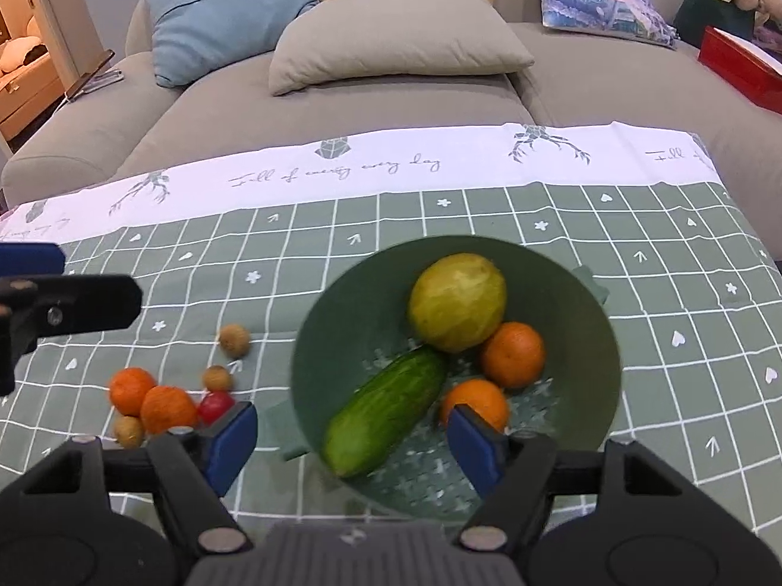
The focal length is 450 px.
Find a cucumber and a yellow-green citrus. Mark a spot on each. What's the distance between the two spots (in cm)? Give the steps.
Cucumber: pixel (388, 411), depth ≈ 23.4 cm
Yellow-green citrus: pixel (457, 302), depth ≈ 27.2 cm
Offset in the image plane ≈ 7.4 cm
Depth offset = 27.2 - 23.4 = 3.8 cm
Distance = √(offset in the image plane² + depth offset²) = √(7.4² + 3.8²) = 8.3 cm
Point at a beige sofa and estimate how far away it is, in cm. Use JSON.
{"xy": [361, 102], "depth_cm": 64.6}
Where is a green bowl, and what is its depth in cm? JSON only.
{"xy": [587, 381], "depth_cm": 25.1}
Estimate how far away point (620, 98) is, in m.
0.577
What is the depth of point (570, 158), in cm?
48.7
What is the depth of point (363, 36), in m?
0.653
